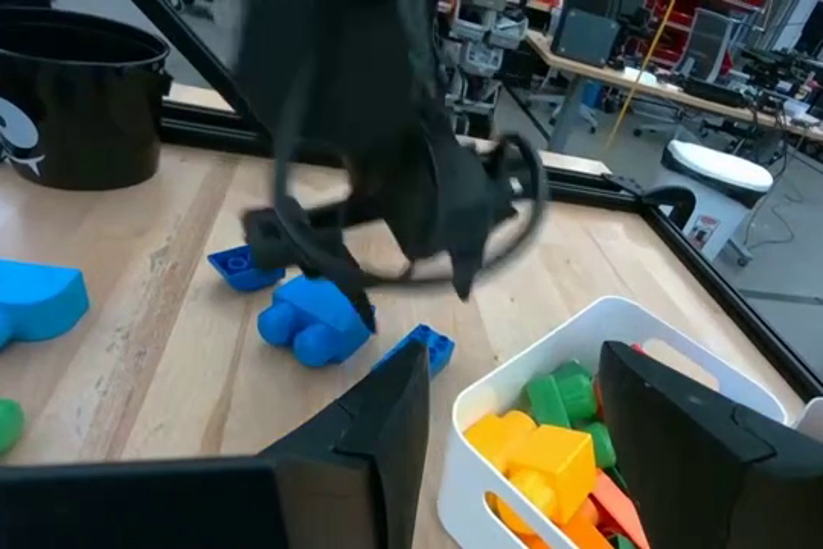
from the fingertips, is the small blue plastic brick at [34, 295] under 18 centimetres away
Return a boolean.

False

